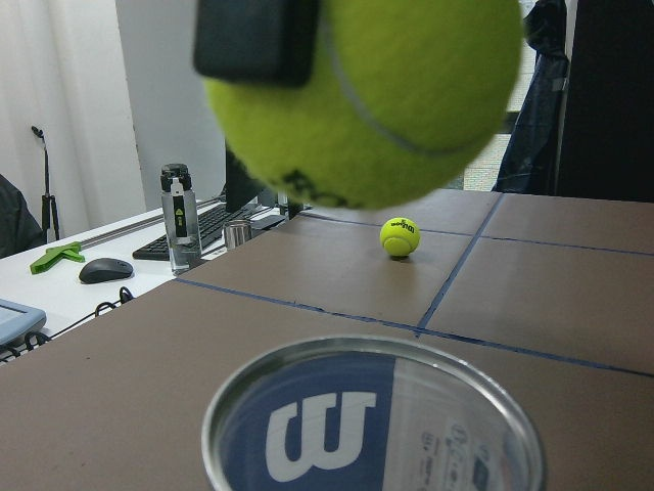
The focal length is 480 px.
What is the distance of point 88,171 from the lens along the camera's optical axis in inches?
92.88

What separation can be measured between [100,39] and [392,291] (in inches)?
80.66

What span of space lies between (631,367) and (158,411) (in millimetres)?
475

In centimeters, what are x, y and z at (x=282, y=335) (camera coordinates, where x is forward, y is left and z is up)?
(58.0, 5.5, -10.6)

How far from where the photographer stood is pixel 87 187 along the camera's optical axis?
2392 mm

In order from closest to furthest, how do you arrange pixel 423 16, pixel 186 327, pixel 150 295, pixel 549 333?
pixel 423 16, pixel 549 333, pixel 186 327, pixel 150 295

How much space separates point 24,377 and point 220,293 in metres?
0.267

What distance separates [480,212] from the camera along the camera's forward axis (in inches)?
42.71

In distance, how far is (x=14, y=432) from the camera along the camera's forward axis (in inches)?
16.73

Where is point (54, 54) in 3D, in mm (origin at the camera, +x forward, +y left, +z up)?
(2215, 1277, 906)

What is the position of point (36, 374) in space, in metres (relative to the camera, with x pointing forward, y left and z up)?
(0.510, 0.314, -0.136)

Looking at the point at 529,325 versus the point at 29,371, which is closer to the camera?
the point at 29,371

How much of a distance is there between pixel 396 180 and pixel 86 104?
2.470 m

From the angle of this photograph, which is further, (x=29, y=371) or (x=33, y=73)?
(x=33, y=73)

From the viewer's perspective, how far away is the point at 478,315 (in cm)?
61.1

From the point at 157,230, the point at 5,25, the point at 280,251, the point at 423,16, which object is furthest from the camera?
the point at 5,25

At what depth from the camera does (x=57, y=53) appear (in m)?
2.210

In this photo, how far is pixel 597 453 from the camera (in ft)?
1.245

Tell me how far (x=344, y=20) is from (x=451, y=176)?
6.3cm

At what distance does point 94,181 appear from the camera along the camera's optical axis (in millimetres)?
2363

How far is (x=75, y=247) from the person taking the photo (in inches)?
47.31

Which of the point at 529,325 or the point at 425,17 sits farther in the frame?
the point at 529,325

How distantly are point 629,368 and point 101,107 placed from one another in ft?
7.653
